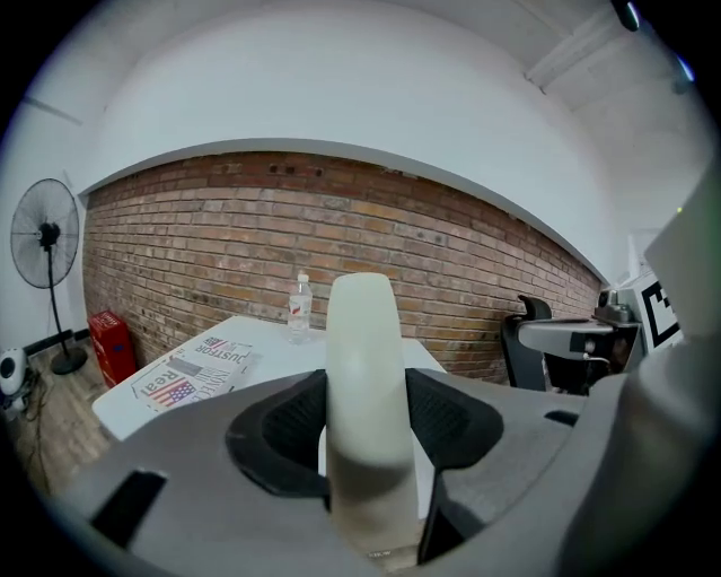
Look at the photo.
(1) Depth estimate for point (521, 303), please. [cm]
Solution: Depth: 78.0 cm.
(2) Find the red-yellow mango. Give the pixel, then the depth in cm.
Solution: I can't tell, because I don't see any red-yellow mango.
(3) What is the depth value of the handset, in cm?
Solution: Depth: 8.0 cm.
